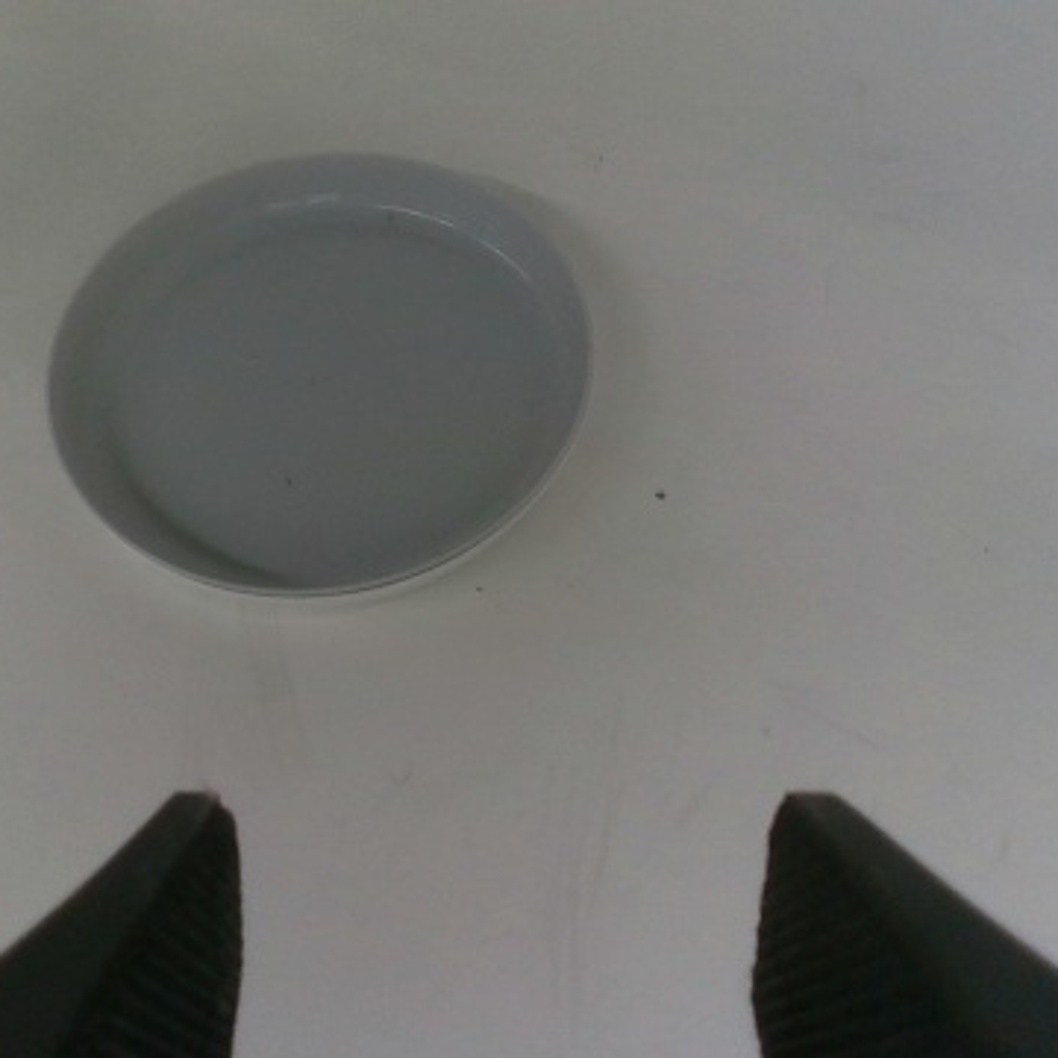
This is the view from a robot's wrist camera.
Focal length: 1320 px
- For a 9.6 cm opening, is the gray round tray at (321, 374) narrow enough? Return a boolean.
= false
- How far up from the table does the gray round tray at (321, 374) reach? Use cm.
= 2.1
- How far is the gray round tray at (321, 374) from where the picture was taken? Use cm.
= 46.6
